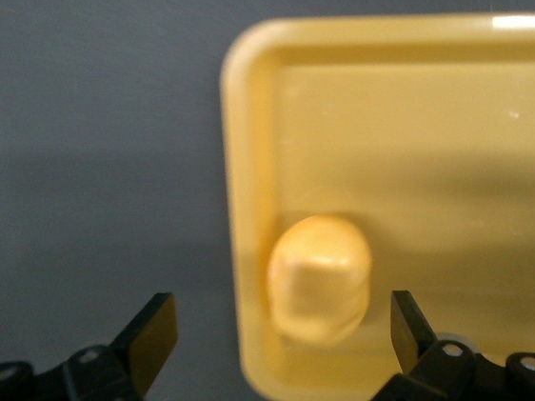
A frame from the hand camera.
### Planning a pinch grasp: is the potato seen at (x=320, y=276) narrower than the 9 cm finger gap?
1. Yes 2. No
1. Yes

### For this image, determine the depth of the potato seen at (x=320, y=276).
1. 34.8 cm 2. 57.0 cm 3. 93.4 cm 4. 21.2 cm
4. 21.2 cm

